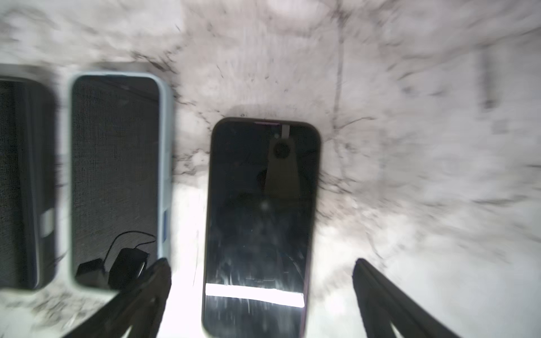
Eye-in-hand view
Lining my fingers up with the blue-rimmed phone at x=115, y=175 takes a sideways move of 101 mm left.
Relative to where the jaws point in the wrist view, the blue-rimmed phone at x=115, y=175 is 20 mm up.
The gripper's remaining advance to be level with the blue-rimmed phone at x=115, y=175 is 54 mm.
